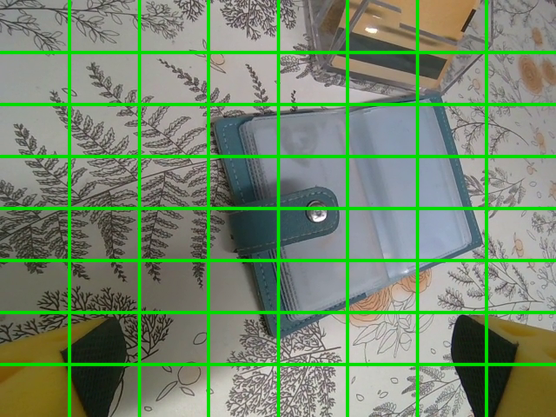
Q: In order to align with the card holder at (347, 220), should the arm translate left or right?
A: right
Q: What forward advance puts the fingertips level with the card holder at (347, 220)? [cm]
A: 8.4
